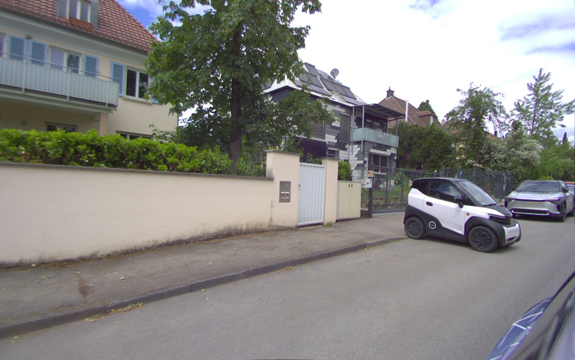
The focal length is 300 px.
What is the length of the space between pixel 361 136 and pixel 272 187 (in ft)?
54.6

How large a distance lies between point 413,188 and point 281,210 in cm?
355

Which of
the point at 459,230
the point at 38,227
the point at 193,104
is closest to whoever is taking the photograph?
the point at 38,227

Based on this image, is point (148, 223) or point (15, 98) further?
point (15, 98)

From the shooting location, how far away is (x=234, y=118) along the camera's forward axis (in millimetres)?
8571

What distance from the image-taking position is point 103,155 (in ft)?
18.1

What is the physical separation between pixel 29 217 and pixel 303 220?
18.9ft

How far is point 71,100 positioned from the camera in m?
10.4

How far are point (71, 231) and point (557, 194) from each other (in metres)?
15.4

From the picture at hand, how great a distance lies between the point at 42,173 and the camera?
4487 mm

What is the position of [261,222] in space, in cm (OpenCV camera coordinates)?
(-52, 105, 713)

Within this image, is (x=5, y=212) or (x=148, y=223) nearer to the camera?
(x=5, y=212)

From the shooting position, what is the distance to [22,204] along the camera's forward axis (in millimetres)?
4347

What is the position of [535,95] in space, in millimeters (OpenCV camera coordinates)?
(22692, -7037, 26790)

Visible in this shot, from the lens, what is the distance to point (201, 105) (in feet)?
26.0

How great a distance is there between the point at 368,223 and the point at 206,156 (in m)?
5.00

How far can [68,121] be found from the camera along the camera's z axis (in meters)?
12.1

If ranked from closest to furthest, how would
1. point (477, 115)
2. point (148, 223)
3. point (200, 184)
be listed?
point (148, 223) → point (200, 184) → point (477, 115)

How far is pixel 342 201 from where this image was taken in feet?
29.5

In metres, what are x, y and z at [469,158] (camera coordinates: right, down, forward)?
(14.96, -1.43, 23.92)

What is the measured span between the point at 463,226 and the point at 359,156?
16.1 meters

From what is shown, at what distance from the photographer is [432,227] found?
7.33 metres
